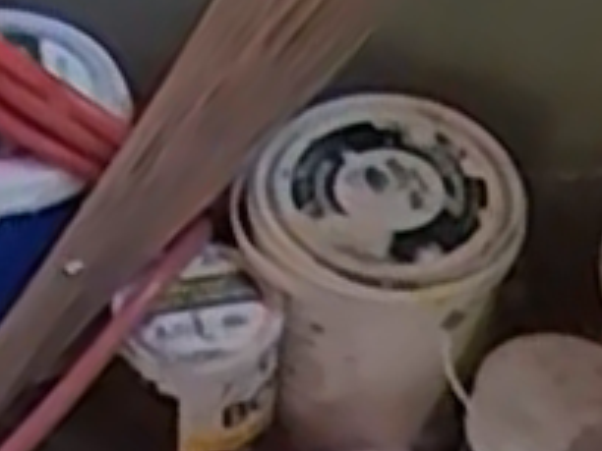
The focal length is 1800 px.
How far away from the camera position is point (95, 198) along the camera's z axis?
1100mm

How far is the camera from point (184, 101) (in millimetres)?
1115

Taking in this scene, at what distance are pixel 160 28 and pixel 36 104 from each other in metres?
0.12

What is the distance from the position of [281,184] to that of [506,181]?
145 millimetres

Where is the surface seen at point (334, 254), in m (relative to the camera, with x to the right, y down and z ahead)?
(0.021, 0.018, 1.114)

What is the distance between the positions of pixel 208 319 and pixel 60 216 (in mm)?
112

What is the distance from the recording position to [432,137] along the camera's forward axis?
3.886 feet

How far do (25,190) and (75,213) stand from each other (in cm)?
3.7

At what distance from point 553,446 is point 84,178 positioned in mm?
328

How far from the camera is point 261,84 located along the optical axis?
1.11m

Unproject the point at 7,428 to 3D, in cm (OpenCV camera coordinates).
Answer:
(-19.4, 13.4, 121.5)

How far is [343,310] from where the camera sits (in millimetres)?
1123

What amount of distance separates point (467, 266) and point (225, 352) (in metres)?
0.16

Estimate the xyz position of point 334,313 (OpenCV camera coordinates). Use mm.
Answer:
(21, 55, 1126)

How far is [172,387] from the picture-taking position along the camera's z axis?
1.11 metres

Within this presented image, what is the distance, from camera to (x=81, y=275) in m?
1.10

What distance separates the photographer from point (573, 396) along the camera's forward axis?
1.09m

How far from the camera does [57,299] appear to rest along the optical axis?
111.6cm
